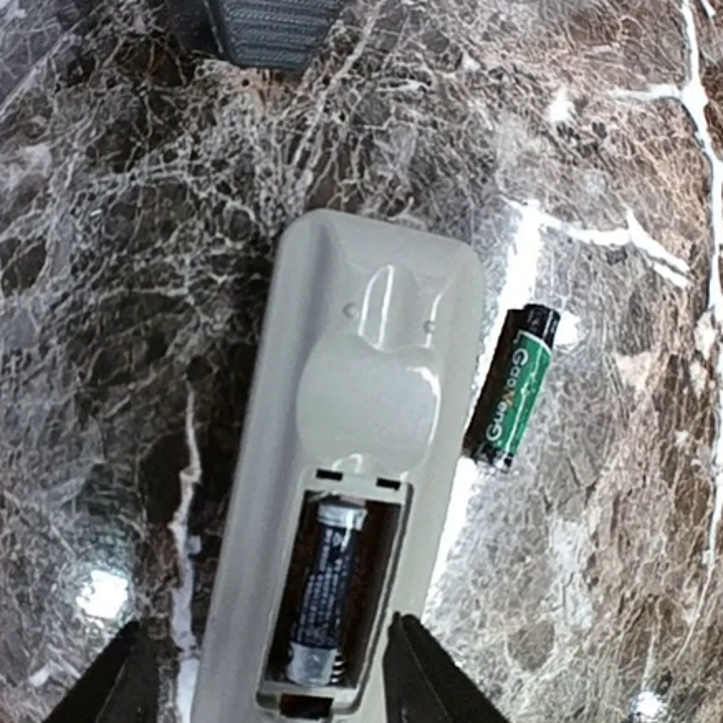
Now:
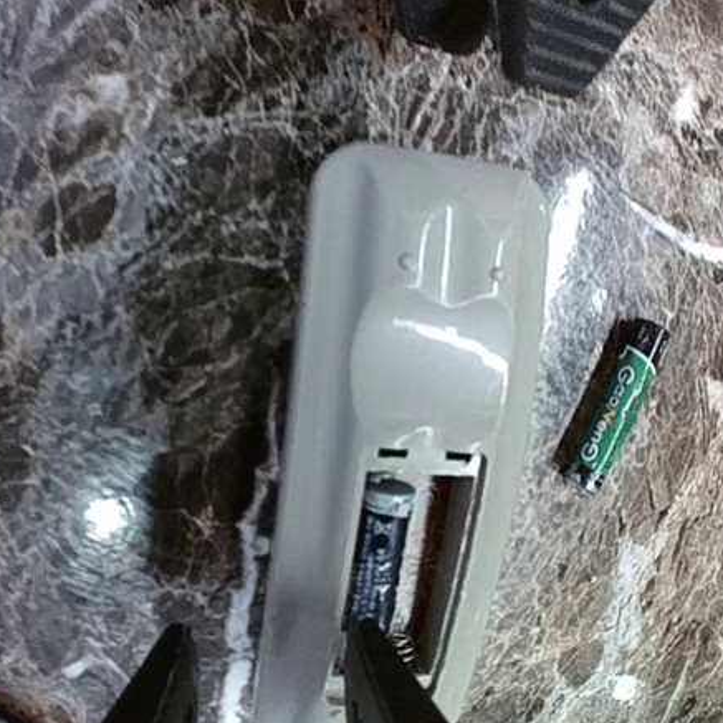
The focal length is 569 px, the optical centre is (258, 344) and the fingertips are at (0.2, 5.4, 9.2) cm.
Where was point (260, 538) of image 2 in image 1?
[192, 537]
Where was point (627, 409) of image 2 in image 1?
[526, 388]
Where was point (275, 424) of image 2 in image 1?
[193, 432]
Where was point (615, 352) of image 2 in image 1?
[510, 339]
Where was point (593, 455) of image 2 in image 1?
[497, 434]
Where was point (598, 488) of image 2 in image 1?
[509, 466]
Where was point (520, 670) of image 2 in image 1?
[468, 656]
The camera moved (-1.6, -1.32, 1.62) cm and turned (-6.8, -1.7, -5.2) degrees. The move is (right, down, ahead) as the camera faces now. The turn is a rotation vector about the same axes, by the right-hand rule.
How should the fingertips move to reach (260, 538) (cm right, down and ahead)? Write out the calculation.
Same point in image 1: (192, 537)
Lens distortion: small
Without the rotation = (192, 537) rotated by (6.8, 1.7, 5.2) degrees = (197, 458)
Disparity in y = 458 - 538 = -80 px
Pixels from centre = 458 - 344 = 114 px
Depth = (focal length * move down - pixels from centre * move ahead) / disparity = (569 * (-1.32) - 114 * 1.62) / (-80) = (-751.08 - 184.68) / (-80) = -935.76 / (-80) = 11.7 cm
Right of the camera = (x - centre x) * depth / focal length = (260 - 258) * 11.7 / 569 = 0.0 cm
Down from the camera = (y - centre y) * depth / focal length = (538 - 344) * 11.7 / 569 = 4.0 cm
From the fingertips = (right, down, depth) - fingertips = (0.0, 4.0, 11.7) - (0.2, 5.4, 9.2) = (-0.2, -1.4, 2.5) cm
Is that point where the fingertips would close? no
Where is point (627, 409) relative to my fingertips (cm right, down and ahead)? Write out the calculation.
Same point in image 1: (526, 388)
Lens distortion: too large to triangulate
Depth by eye ≈ 11.1 cm
Right of the camera ≈ 8.5 cm
Down from the camera ≈ 1.5 cm
From the fingertips = (right, down, depth) - fingertips = (8.5, 1.5, 11.1) - (0.2, 5.4, 9.2) = (8.3, -3.9, 1.9) cm
Is that point where the fingertips would close? no
